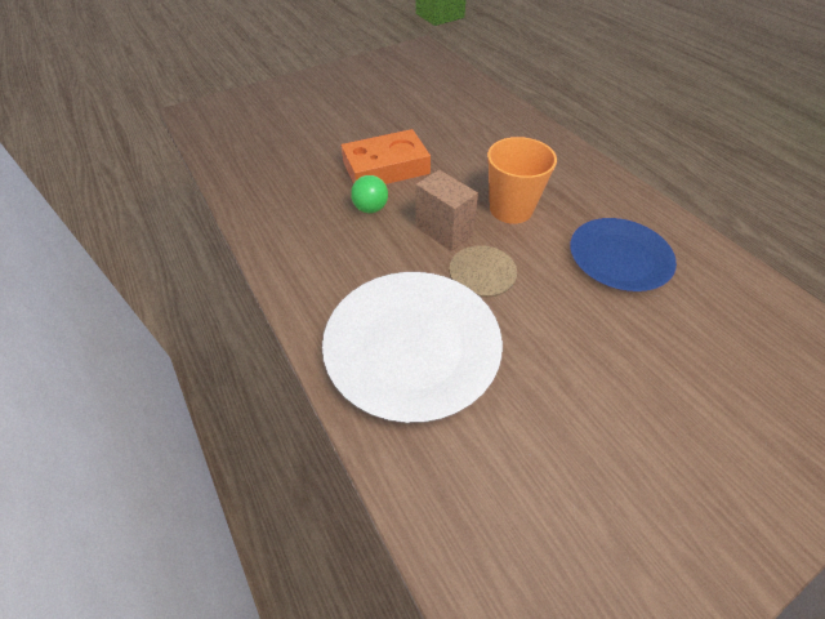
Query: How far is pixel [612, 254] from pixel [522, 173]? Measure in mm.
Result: 169
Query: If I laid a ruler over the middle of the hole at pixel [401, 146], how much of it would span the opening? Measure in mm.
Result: 39
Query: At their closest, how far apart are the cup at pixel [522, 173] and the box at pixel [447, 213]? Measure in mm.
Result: 40
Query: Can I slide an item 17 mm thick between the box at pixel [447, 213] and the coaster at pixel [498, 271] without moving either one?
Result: No.
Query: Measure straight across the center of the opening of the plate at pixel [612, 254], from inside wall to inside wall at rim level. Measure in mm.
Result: 124
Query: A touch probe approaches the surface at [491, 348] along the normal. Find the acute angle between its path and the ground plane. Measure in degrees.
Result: 74
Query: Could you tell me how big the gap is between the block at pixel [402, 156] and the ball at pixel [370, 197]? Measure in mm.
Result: 21
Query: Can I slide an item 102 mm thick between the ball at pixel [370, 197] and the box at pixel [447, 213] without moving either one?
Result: No.
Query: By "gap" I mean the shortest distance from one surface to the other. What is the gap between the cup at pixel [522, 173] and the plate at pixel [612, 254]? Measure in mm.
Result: 63
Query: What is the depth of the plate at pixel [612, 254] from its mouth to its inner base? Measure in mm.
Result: 9
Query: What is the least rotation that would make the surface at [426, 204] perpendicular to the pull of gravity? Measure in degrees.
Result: 90
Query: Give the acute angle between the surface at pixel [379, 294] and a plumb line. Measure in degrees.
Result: 73
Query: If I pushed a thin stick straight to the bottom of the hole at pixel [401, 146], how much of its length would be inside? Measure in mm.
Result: 6
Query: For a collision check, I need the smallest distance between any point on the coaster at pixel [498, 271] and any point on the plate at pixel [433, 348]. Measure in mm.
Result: 14
